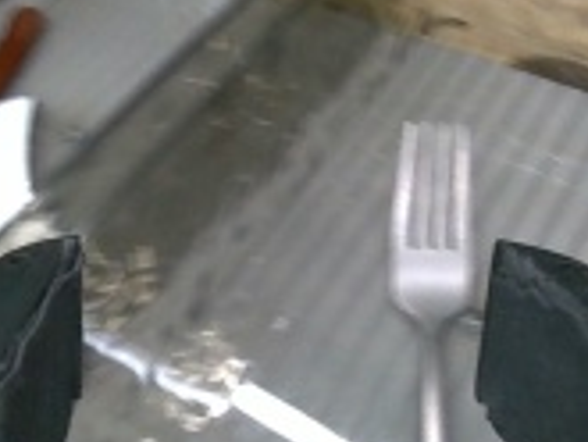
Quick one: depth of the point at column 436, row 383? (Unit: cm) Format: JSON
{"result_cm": 23.1}
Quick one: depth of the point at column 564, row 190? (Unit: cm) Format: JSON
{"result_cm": 27.2}
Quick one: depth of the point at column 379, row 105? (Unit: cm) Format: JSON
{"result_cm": 30.0}
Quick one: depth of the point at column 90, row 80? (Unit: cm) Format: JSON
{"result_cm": 32.2}
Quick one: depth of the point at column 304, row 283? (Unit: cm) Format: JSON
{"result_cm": 25.5}
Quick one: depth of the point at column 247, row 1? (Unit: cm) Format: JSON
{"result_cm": 22.8}
